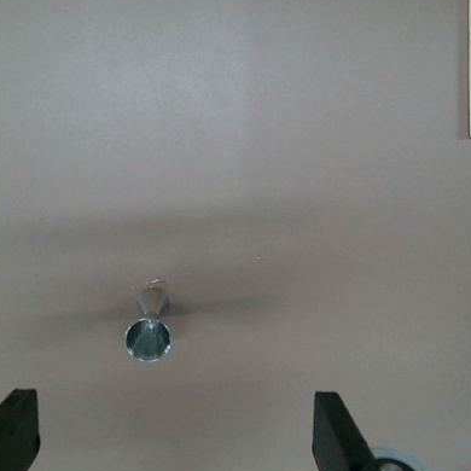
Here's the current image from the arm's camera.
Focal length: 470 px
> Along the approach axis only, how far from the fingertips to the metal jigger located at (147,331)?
Around 32.0 centimeters forward.
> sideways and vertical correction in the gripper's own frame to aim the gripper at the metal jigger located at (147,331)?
To line the gripper up with the metal jigger located at (147,331) in its own frame, it should move 5.3 centimeters to the left and 8.1 centimeters down.
